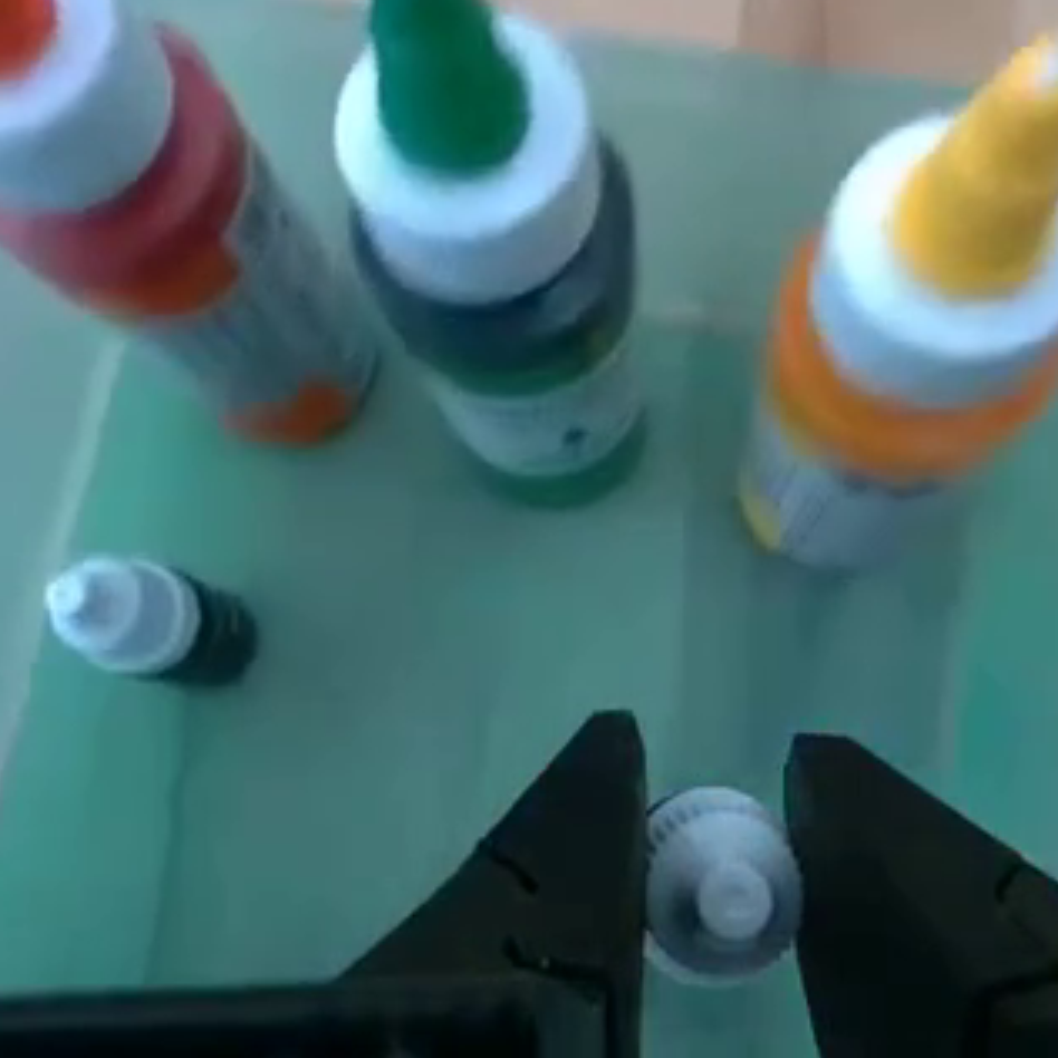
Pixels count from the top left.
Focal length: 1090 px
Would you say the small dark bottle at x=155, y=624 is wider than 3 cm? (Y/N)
N.
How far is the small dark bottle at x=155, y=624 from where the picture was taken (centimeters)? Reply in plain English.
Its depth is about 16.5 cm.
